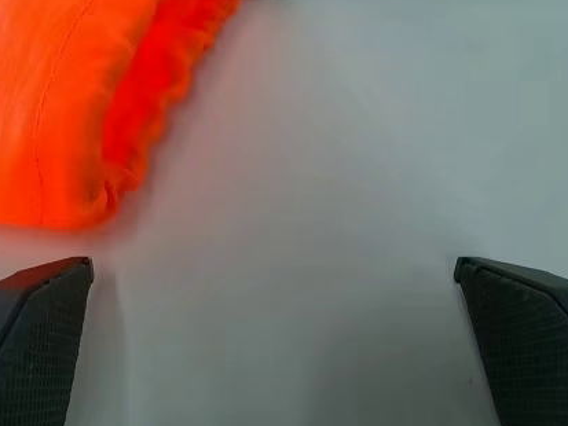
Can you tell if the point at (160, 122) is closer to the camera than the point at (117, 375)?
No.

What's the depth to the point at (142, 127)? I need it in cm. Number only.
12.6

does the point at (157, 121) sit further than 30 centimetres away from the lens
No.

distance from camera to the point at (72, 85)? I need it in cm. Number only.
10.8

Need depth of the point at (59, 261) from the camera. I need it in cm. Number only.
8.7

